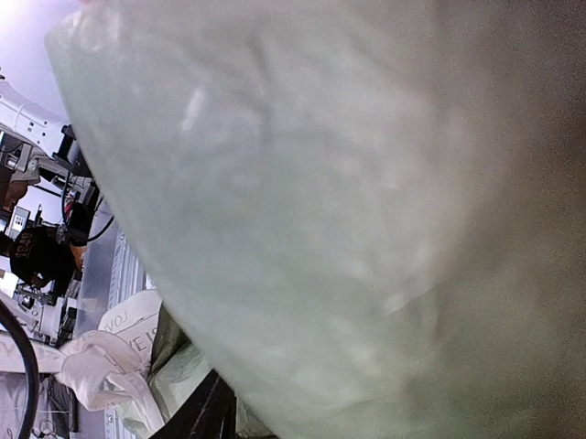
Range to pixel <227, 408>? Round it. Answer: Looks like 8 cm.
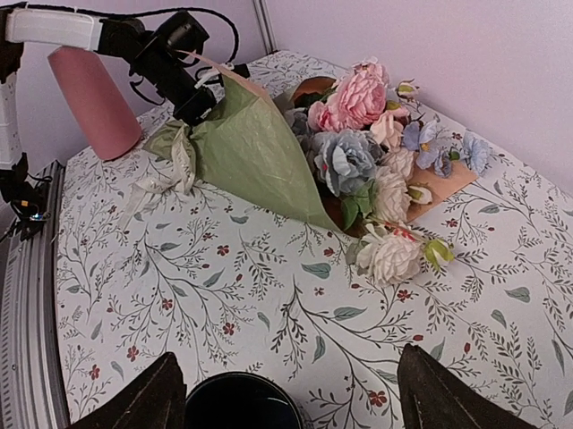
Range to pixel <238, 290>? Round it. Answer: Looks like 33 cm.
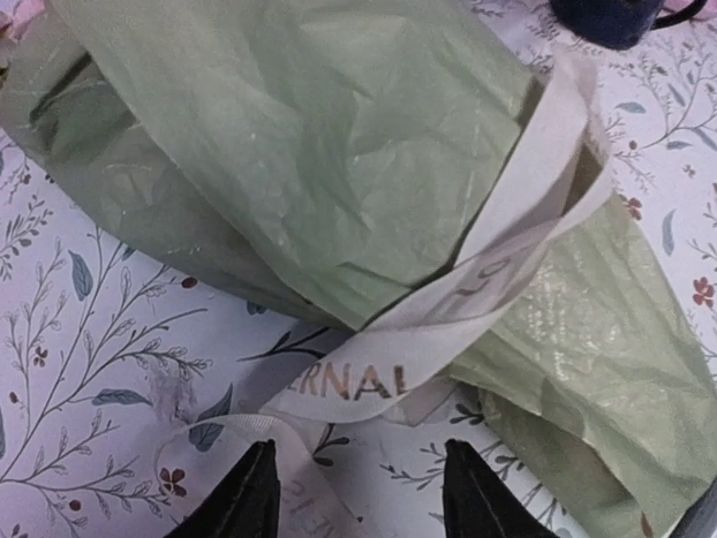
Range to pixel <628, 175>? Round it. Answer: Looks like 18 cm.
